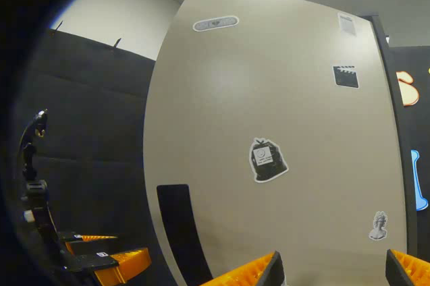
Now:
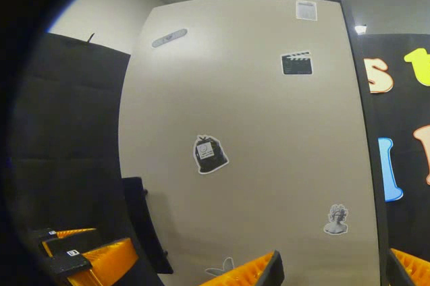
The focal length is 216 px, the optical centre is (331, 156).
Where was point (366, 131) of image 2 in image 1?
[400, 143]
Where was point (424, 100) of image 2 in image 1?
out of view
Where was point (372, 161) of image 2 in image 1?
[404, 172]
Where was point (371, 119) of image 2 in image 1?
[404, 131]
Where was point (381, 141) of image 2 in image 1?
[412, 152]
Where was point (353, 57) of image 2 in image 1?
[385, 70]
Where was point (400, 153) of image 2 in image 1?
[426, 165]
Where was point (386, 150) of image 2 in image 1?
[414, 161]
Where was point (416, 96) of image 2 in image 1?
out of view
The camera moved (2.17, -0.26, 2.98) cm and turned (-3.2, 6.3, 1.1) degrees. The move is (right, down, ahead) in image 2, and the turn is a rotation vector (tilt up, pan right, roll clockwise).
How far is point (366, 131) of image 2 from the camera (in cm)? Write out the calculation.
Same point in image 1: (400, 143)
Lens distortion: small
With the camera's turn undone = (400, 143) rotated by (3.2, -6.3, -1.1) degrees = (375, 130)
Shift in x = 375 − 366 = 9 px, too small to triangulate
Depth ≈ 29.9 cm
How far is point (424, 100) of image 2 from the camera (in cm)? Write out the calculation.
Same point in image 1: out of view, so can't triangulate
Depth ≈ 93.8 cm
